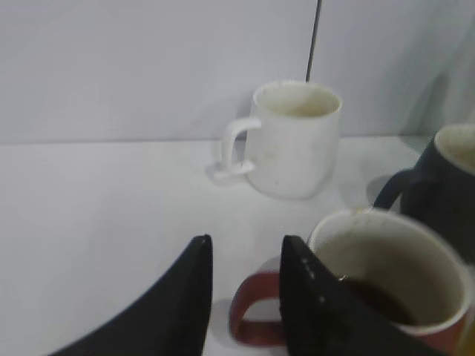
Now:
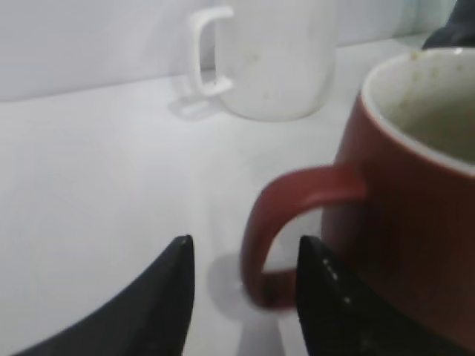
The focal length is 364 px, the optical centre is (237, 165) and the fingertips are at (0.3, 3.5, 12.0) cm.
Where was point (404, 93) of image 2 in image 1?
[347, 230]
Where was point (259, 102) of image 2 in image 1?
[271, 185]
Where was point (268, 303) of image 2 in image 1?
[244, 340]
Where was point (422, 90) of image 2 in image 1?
[360, 230]
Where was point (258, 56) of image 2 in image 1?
[275, 156]
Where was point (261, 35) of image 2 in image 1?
[278, 144]
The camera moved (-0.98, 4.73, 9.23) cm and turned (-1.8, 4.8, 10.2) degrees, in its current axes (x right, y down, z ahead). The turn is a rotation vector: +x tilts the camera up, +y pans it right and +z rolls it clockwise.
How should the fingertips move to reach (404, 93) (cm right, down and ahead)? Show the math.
Match in image 1: (347, 230)
Lens distortion: small
Without the rotation = (347, 230) rotated by (1.8, -4.8, -10.2) degrees = (323, 200)
Shift in y = 200 - 93 = 107 px
Pixels from centre = 200 - 165 = 35 px
Depth = (focal length * move down - pixels from centre * move ahead) / shift = (364 * 4.73 - 35 * 9.23) / 107 = (1721.72 - 323.05) / 107 = 1398.67 / 107 = 13.1 cm
Right of the camera = (x - centre x) * depth / focal length = (404 - 237) * 13.1 / 364 = 6.0 cm
Down from the camera = (y - centre y) * depth / focal length = (93 - 165) * 13.1 / 364 = -2.6 cm
Offset = (right, down, depth) - fingertips = (6.0, -2.6, 13.1) - (0.3, 3.5, 12.0) = (5.7, -6.1, 1.1) cm
Between the fingers? no
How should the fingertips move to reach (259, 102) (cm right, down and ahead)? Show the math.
Match in image 1: (271, 185)
Lens distortion: small
Without the rotation = (271, 185) rotated by (1.8, -4.8, -10.2) degrees = (243, 170)
Shift in y = 170 - 102 = 68 px
Pixels from centre = 170 - 165 = 5 px
Depth = (focal length * move down - pixels from centre * move ahead) / shift = (364 * 4.73 - 5 * 9.23) / 68 = (1721.72 - 46.15) / 68 = 1675.57 / 68 = 24.6 cm
Right of the camera = (x - centre x) * depth / focal length = (259 - 237) * 24.6 / 364 = 1.5 cm
Down from the camera = (y - centre y) * depth / focal length = (102 - 165) * 24.6 / 364 = -4.3 cm
Offset = (right, down, depth) - fingertips = (1.5, -4.3, 24.6) - (0.3, 3.5, 12.0) = (1.2, -7.8, 12.6) cm
Between the fingers? no
